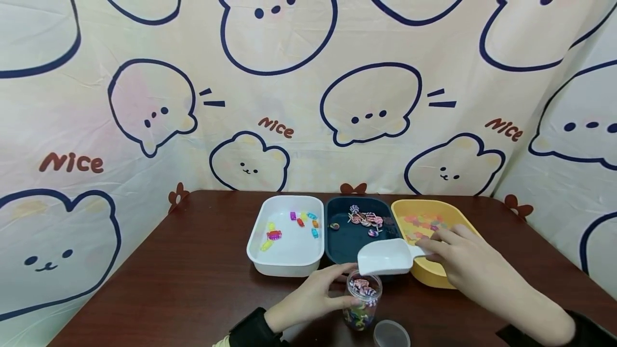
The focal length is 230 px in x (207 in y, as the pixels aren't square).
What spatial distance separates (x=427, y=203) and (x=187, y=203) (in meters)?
0.726

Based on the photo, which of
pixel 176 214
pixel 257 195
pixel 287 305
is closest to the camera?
pixel 287 305

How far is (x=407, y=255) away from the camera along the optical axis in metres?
0.334

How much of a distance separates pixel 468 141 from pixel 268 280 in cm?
67.2

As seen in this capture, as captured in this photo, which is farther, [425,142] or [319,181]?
[319,181]

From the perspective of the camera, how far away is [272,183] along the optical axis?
0.779 m

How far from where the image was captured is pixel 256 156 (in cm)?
73.3

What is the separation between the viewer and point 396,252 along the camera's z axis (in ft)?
1.140

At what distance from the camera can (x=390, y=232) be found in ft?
1.902

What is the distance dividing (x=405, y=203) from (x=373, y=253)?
1.115ft

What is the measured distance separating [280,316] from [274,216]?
1.176 feet

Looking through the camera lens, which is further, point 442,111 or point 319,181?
point 319,181

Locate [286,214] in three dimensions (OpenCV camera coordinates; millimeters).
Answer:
(-38, 129, 673)

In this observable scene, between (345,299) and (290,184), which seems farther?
(290,184)

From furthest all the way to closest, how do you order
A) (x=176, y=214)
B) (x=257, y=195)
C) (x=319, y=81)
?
(x=257, y=195) → (x=176, y=214) → (x=319, y=81)

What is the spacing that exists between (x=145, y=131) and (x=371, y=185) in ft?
2.223

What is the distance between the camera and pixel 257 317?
32.2cm

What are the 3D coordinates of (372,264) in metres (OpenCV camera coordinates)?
(0.112, 0.153, 0.353)

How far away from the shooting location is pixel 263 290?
47.4 centimetres

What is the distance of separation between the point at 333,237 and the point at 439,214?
294mm

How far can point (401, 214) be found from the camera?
654 millimetres

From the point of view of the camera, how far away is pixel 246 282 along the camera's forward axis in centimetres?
49.3

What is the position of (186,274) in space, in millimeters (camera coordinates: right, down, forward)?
(-248, 244, 506)
